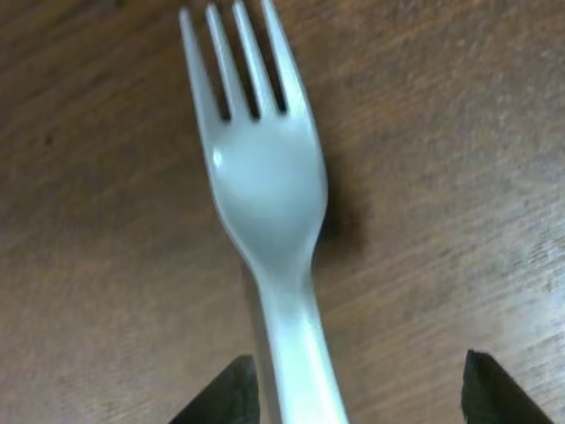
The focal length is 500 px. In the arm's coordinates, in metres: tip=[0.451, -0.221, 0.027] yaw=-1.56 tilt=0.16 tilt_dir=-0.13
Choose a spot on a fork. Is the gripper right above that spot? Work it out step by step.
Fork: pixel (265, 163)
Going straight down, the gripper lands at: (345, 301)
Error right in the image ≈ -0.019 m
Error up in the image ≈ 0.036 m
Image right, in the arm's axes = (cos(yaw), sin(yaw)) = (cos(-1.56), sin(-1.56)) = (0.011, -1.000)
Image up, in the arm's axes = (-sin(yaw), cos(yaw)) = (1.000, 0.011)
Move = error right × image right + error up × image up = -0.019 × (0.011, -1.000) + 0.036 × (1.000, 0.011) = (0.036, 0.019) m
Target = tip + move = (0.451, -0.221) + (0.036, 0.019) = (0.487, -0.202) m
Distance to move = √(0.036² + 0.019²) = 0.041 m
Lined up (within 0.02 m)? 0.041 ≥ 0.02, so no
